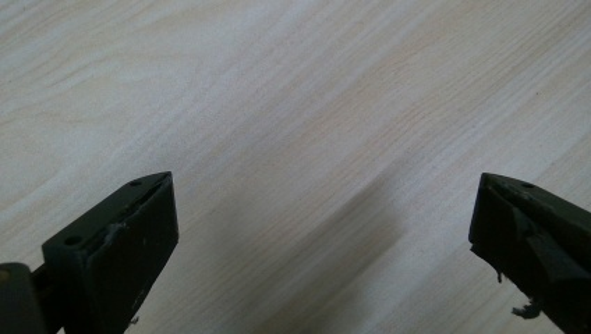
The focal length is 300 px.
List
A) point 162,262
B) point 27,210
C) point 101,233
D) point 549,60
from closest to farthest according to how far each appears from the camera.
point 101,233 < point 162,262 < point 27,210 < point 549,60

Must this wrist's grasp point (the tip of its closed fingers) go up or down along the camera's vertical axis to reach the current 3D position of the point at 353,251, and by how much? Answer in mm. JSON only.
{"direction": "down", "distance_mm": 27}

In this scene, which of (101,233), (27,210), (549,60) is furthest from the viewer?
(549,60)

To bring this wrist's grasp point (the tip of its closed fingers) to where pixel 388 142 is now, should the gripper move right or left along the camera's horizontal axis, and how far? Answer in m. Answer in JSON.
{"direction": "right", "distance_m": 0.030}

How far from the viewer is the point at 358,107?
0.425 feet

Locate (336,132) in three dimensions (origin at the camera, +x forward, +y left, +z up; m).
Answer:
(0.128, -0.017, 0.015)

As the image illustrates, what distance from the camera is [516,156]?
0.132 metres

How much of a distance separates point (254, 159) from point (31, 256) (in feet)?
0.301

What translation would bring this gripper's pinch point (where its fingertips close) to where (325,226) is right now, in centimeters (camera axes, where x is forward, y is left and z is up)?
(0.9, -0.2, -1.6)

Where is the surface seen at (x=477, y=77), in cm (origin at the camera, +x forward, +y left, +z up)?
(13.5, -8.2, 4.1)

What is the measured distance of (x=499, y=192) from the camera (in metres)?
0.078

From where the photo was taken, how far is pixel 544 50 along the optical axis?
0.139 m

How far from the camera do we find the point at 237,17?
0.428 ft

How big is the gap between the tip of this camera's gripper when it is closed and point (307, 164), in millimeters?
15

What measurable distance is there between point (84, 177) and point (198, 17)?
8.1 centimetres

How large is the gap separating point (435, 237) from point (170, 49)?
0.136m

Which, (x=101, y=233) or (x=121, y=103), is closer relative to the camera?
(x=101, y=233)

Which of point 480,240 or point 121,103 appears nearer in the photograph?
point 480,240

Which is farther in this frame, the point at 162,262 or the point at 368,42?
the point at 368,42

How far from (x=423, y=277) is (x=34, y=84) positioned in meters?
0.176

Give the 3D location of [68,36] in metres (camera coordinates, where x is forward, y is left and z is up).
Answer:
(0.125, 0.094, 0.054)

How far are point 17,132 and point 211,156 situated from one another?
0.250ft

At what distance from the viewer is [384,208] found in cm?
12.5

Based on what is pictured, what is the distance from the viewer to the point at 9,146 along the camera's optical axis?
0.118 meters

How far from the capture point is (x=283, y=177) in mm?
124

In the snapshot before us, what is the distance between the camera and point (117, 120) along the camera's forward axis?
0.400ft

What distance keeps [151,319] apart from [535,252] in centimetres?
12.4
